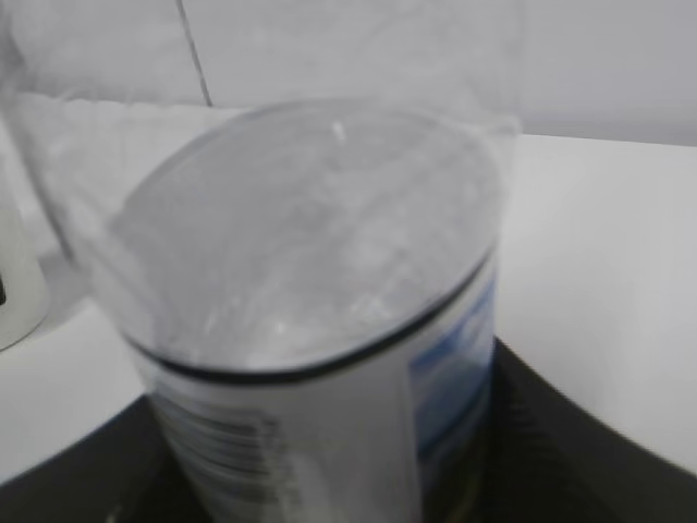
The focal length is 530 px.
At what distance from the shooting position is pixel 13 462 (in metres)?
0.204

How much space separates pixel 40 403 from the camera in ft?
0.750

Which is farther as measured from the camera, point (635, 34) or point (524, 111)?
point (524, 111)

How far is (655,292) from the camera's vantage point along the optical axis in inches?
8.73

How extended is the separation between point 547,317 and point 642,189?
11.5 centimetres

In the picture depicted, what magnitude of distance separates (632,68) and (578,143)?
0.052 m

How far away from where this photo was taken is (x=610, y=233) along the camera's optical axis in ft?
0.849

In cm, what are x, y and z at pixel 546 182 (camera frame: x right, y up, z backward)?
(11.2, 3.4, -30.7)

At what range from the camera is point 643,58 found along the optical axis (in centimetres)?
32.0

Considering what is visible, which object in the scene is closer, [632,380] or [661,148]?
[632,380]

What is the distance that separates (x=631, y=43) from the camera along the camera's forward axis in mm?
318

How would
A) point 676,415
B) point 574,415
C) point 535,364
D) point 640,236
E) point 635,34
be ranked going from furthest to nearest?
1. point 635,34
2. point 640,236
3. point 535,364
4. point 676,415
5. point 574,415

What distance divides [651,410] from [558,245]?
0.096 meters

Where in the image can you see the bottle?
(327, 361)

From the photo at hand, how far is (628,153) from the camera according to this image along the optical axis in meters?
0.318

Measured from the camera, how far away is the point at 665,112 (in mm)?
330

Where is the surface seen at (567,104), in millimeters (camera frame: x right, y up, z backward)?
(144, 91, -356)

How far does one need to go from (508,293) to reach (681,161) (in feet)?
0.489
